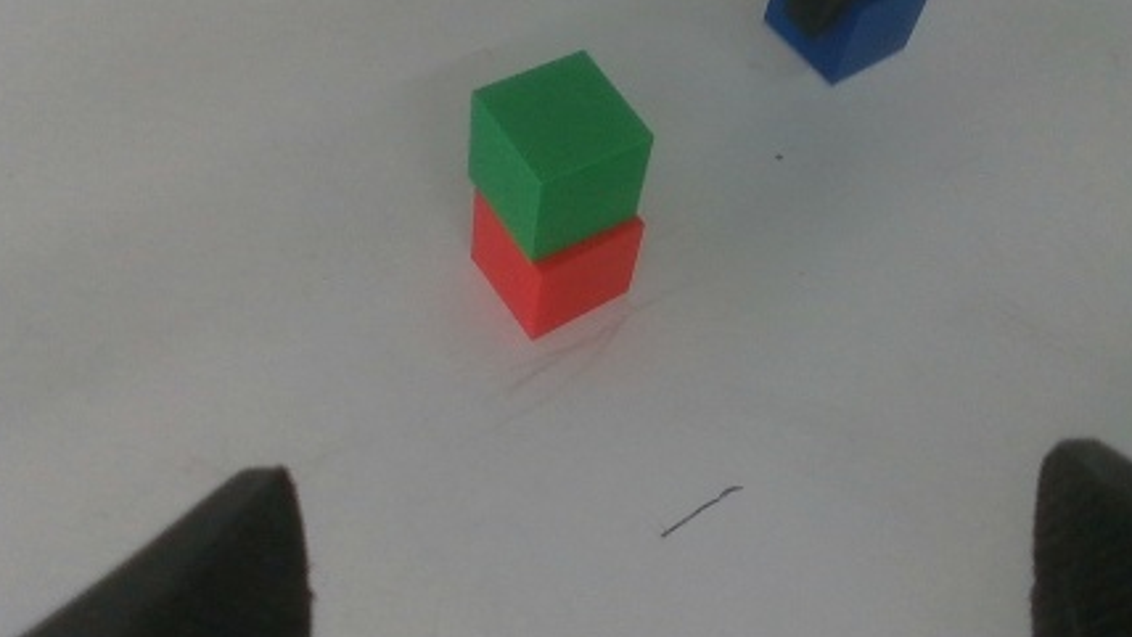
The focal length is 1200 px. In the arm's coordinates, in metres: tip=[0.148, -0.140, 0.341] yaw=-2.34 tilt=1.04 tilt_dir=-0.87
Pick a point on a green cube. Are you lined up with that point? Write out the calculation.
Green cube: at (562, 141)
Spot straight below the gripper: below the image
Error right in the image ≈ 0.004 m
Error up in the image ≈ 0.250 m
Image right, in the arm's axes = (cos(yaw), sin(yaw)) = (cos(-2.34), sin(-2.34)) = (-0.696, -0.718)
Image up, in the arm's axes = (-sin(yaw), cos(yaw)) = (0.718, -0.696)
Move = error right × image right + error up × image up = 0.004 × (-0.696, -0.718) + 0.250 × (0.718, -0.696) = (0.177, -0.177) m
Goal = tip + move = (0.148, -0.140) + (0.177, -0.177) = (0.325, -0.317) m
Distance to move = √(0.177² + (-0.177)²) = 0.250 m
Lined up (within 0.02 m)? 0.250 ≥ 0.02, so no
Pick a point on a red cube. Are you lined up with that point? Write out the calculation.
Red cube: at (562, 286)
Spot straight below the gripper: below the image
Error right in the image ≈ 0.012 m
Error up in the image ≈ 0.242 m
Image right, in the arm's axes = (cos(yaw), sin(yaw)) = (cos(-2.34), sin(-2.34)) = (-0.696, -0.718)
Image up, in the arm's axes = (-sin(yaw), cos(yaw)) = (0.718, -0.696)
Move = error right × image right + error up × image up = 0.012 × (-0.696, -0.718) + 0.242 × (0.718, -0.696) = (0.165, -0.177) m
Goal = tip + move = (0.148, -0.140) + (0.165, -0.177) = (0.313, -0.317) m
Distance to move = √(0.165² + (-0.177)²) = 0.242 m
Lined up (within 0.02 m)? 0.242 ≥ 0.02, so no
